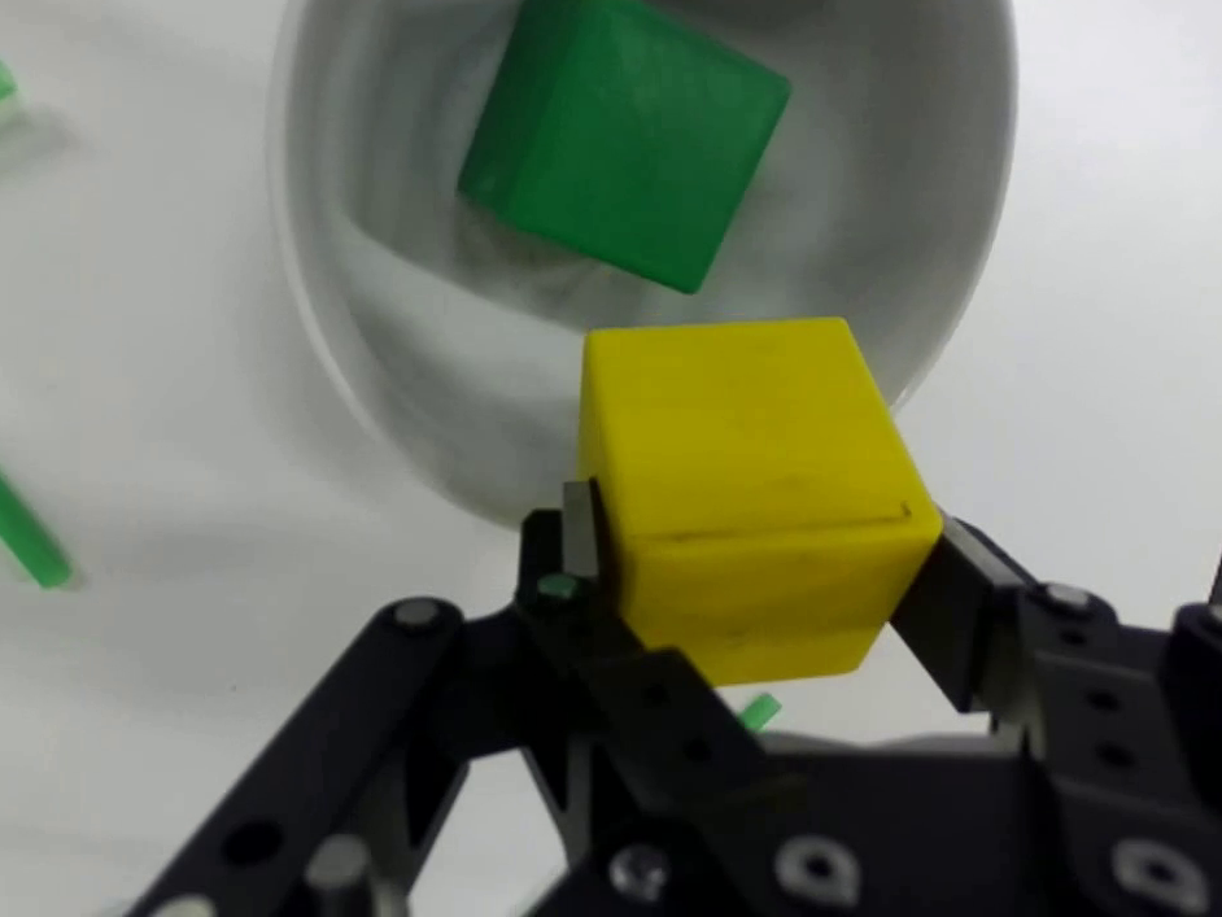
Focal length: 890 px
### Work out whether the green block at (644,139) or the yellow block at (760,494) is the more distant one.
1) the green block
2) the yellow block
1

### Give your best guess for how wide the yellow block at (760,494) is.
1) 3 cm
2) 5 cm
2

